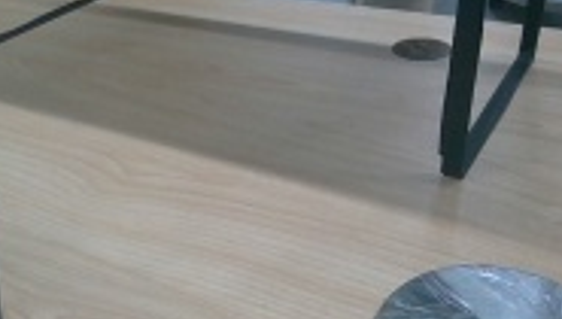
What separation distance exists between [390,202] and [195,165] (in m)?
0.14

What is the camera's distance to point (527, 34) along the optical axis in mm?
563

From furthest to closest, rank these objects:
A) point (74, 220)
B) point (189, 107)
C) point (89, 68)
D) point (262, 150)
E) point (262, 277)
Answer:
point (89, 68), point (189, 107), point (262, 150), point (74, 220), point (262, 277)

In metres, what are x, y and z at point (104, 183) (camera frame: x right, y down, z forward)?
(-0.120, 0.017, 0.443)

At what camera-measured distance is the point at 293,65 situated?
0.61 m

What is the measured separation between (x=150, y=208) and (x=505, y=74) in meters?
0.31

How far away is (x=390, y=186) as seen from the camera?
0.42 m

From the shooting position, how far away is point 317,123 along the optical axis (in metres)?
0.51

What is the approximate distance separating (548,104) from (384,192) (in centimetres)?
17.9

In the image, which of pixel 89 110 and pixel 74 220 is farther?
pixel 89 110

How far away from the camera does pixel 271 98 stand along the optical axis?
0.55m

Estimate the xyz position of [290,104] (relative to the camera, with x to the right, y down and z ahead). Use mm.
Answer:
(7, -44, 537)

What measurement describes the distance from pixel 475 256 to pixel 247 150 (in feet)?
0.60

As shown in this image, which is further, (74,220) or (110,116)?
(110,116)

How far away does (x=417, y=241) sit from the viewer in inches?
14.65

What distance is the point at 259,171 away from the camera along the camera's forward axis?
447mm

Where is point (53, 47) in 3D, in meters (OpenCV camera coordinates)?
(-0.240, -0.118, 0.686)

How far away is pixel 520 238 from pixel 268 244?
139 mm

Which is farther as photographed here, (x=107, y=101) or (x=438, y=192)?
(x=107, y=101)

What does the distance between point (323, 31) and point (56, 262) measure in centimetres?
39.8

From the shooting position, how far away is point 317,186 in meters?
0.43

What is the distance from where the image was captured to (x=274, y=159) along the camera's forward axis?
1.509 feet

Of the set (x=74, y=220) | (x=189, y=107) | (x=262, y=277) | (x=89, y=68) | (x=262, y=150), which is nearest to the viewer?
(x=262, y=277)
